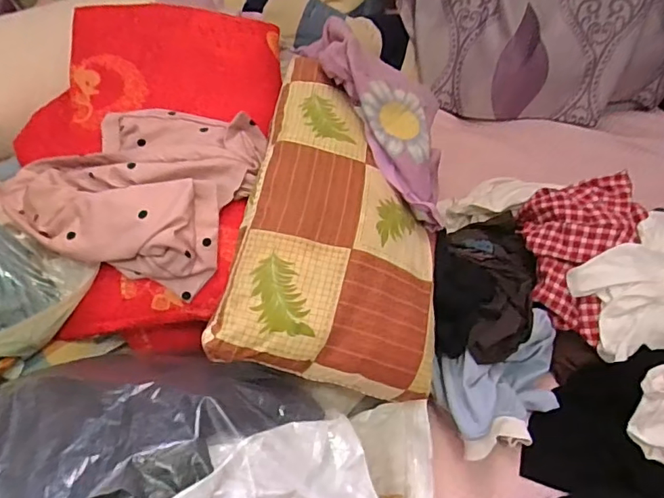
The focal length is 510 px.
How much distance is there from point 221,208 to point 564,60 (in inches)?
35.68

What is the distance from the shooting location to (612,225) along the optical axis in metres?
0.877

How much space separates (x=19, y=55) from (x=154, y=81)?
39.8 cm

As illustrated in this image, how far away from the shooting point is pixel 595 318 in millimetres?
851

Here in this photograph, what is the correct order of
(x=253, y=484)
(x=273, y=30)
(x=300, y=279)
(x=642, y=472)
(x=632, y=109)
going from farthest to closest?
(x=632, y=109), (x=273, y=30), (x=642, y=472), (x=300, y=279), (x=253, y=484)

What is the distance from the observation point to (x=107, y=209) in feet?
2.413

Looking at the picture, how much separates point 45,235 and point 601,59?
4.006ft

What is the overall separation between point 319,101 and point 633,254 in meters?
0.589

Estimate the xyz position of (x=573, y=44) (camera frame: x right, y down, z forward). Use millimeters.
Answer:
(560, -473, 1192)

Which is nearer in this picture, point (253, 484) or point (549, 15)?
point (253, 484)

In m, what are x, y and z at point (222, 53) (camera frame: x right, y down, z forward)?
(-0.207, -0.370, 0.971)

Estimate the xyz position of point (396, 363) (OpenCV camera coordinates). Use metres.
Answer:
(0.092, 0.162, 0.729)

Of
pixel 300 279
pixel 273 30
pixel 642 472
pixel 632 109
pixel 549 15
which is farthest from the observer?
pixel 632 109

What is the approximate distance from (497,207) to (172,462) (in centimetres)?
76.8

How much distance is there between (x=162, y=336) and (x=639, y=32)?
1.231 meters

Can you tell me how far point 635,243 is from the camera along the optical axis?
2.867 ft

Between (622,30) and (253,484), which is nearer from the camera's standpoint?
(253,484)

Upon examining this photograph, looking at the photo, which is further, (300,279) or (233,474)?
(300,279)

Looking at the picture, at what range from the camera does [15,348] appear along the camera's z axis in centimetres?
74.9

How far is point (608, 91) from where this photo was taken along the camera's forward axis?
1.246 m

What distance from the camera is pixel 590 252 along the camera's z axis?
871mm

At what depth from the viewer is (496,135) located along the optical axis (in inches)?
49.84

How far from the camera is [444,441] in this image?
0.814 m
